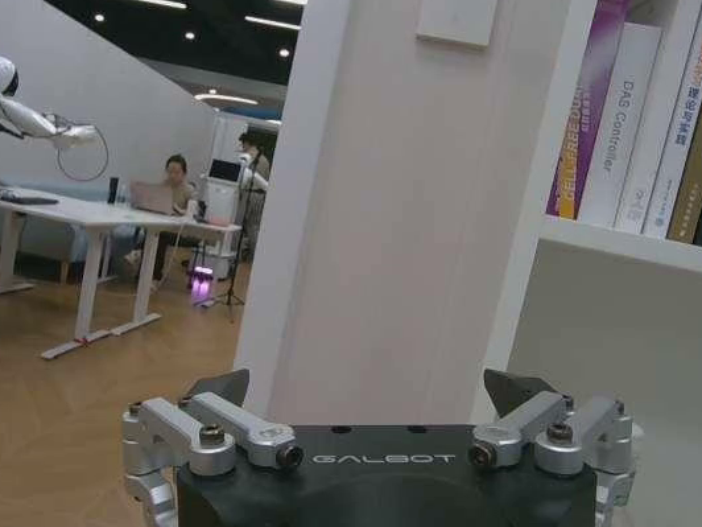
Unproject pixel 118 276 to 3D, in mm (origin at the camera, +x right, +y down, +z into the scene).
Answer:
(-2041, 114, 4468)

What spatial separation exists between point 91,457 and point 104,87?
403.6 cm

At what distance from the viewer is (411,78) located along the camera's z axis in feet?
2.04

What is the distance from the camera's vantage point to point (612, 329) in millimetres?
620

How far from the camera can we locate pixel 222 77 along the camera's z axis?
6050mm

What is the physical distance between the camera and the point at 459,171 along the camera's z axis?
24.72 inches

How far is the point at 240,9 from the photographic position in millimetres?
6180

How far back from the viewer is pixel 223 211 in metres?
4.77

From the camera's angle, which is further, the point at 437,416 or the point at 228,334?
the point at 228,334

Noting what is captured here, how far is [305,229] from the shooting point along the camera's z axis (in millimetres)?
644

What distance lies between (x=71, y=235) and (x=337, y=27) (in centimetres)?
379.8

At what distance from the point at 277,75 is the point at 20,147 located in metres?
3.18

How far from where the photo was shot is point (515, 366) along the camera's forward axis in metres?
0.63

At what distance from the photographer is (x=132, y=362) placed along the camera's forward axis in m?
2.76

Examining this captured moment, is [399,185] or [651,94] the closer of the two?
[651,94]

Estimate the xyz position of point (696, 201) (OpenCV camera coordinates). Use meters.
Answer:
(0.282, -0.051, 0.425)

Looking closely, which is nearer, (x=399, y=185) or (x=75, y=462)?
(x=399, y=185)

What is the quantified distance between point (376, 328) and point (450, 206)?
0.579 ft

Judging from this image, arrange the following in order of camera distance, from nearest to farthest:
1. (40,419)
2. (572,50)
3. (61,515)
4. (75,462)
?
(572,50) < (61,515) < (75,462) < (40,419)

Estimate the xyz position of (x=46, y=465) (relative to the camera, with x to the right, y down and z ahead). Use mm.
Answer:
(-1045, 694, 1742)

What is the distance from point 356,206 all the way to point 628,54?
32.7 centimetres

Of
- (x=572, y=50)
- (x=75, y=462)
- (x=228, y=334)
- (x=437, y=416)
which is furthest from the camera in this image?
(x=228, y=334)

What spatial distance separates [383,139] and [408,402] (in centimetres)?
33.1
